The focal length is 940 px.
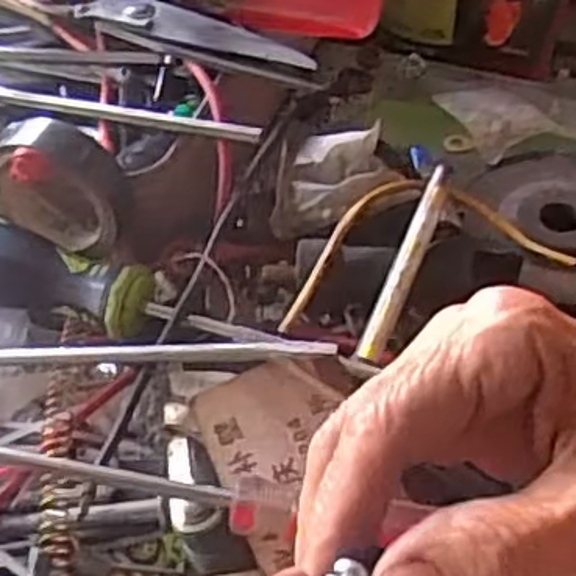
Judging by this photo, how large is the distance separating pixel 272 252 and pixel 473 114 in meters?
0.129

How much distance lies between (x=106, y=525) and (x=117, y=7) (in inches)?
8.95

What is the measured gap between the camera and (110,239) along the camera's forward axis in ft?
1.206

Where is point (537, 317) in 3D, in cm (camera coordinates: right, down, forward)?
(5.9, 0.7, 22.7)

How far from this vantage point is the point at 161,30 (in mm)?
406

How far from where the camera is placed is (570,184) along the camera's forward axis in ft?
1.389

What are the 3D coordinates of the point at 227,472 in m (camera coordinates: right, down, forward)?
(-0.020, 0.062, 0.313)

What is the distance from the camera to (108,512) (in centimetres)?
32.0

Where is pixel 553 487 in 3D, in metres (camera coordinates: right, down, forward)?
(0.060, 0.046, 0.217)

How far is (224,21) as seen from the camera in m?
0.413

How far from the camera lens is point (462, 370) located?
22.3 cm

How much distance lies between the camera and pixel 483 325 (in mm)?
229

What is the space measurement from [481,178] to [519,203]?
0.092ft

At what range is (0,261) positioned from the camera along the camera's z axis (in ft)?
1.148

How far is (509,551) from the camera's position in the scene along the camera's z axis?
0.204m

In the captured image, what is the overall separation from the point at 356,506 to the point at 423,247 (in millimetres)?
155
